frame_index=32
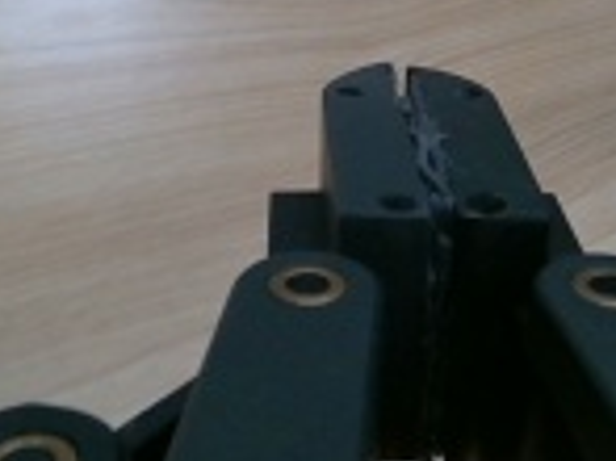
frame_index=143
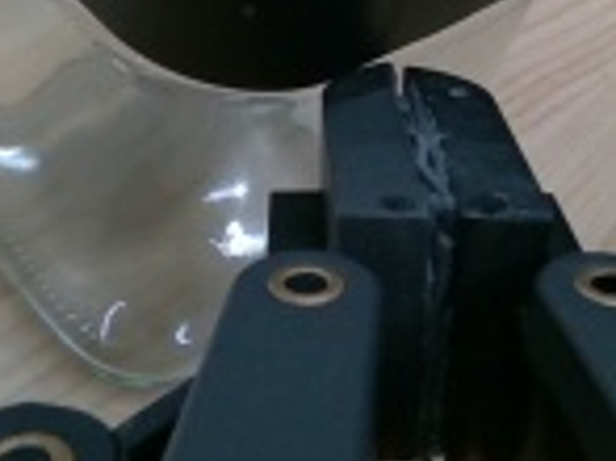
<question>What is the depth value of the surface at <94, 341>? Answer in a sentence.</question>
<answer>Looking through the camera, the surface at <94, 341> is about 14.6 centimetres away.</answer>
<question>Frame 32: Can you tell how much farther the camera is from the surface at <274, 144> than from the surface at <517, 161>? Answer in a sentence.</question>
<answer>Measured from the camera, the surface at <274, 144> sits behind the surface at <517, 161> by 12.6 centimetres.</answer>
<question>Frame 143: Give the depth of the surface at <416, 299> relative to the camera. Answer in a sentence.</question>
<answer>In camera coordinates, the surface at <416, 299> has a depth of 8.2 centimetres.</answer>
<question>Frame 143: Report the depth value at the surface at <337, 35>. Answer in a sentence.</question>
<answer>Looking through the camera, the surface at <337, 35> is about 9.1 centimetres away.</answer>
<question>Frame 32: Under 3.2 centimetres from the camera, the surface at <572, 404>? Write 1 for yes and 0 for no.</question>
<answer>0</answer>
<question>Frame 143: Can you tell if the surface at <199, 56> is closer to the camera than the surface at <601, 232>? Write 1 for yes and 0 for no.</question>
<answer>1</answer>
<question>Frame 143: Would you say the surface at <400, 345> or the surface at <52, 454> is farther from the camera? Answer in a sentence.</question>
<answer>As for the surface at <400, 345> and the surface at <52, 454>, the farther away is the surface at <400, 345>.</answer>
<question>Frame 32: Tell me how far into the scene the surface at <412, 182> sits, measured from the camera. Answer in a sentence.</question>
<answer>The photo places the surface at <412, 182> at a depth of 8.6 centimetres.</answer>
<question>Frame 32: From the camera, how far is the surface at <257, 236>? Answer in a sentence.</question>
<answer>The surface at <257, 236> has a depth from the camera of 19.8 centimetres.</answer>
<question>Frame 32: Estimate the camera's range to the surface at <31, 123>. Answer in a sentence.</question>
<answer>Seen from the camera, the surface at <31, 123> lies at a depth of 20.6 centimetres.</answer>
